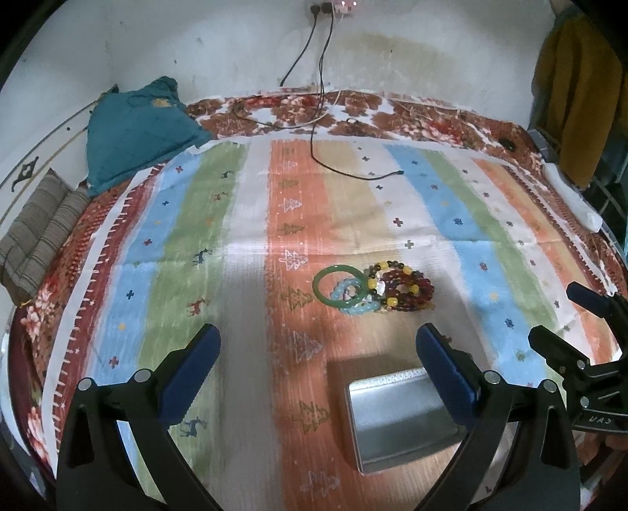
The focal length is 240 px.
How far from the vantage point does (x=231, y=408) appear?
21.4 centimetres

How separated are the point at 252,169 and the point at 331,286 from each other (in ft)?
1.095

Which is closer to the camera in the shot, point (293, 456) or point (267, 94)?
point (293, 456)

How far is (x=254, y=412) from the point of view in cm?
21.2

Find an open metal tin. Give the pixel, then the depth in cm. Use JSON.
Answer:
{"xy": [400, 421], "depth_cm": 21.2}

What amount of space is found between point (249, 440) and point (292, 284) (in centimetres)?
20.7

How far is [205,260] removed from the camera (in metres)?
0.337

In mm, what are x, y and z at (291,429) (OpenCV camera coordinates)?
(-28, 175, 202)

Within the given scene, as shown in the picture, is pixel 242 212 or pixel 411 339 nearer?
pixel 411 339

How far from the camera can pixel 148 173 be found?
1.588 feet

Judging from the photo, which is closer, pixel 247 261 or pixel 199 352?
pixel 199 352

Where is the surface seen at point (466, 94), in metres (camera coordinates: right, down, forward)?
(0.685, -0.763, 0.764)

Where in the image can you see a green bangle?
(340,286)

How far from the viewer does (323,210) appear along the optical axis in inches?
16.74

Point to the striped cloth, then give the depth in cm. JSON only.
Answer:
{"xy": [243, 236], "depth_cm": 37.0}

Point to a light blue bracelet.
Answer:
[357,308]

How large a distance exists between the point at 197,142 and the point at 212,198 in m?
0.296

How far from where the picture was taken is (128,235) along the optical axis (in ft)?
1.197

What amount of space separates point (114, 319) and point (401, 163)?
68.9 centimetres

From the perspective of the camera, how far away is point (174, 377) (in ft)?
0.216

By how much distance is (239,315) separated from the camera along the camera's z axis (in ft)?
0.947
